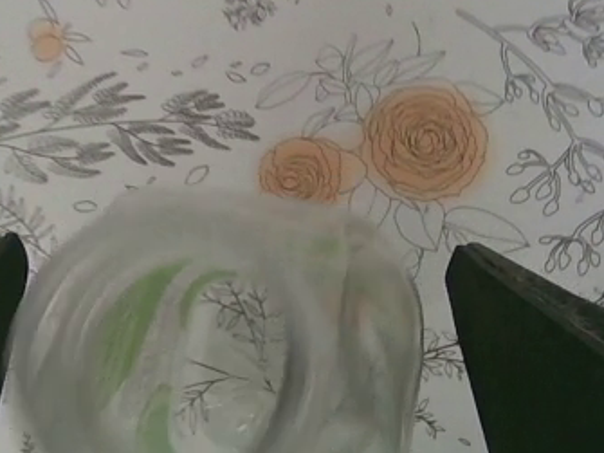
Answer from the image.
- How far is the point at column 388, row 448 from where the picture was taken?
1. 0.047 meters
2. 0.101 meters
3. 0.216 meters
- 3
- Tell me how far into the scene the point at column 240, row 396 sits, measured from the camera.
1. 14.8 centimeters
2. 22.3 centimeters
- 2
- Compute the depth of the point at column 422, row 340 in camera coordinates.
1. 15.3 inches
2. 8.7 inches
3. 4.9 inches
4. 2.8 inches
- 2
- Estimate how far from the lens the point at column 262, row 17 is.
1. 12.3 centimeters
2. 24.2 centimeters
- 2
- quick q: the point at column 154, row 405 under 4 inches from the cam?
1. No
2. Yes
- 1
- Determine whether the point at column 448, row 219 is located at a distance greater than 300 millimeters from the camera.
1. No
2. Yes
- 1
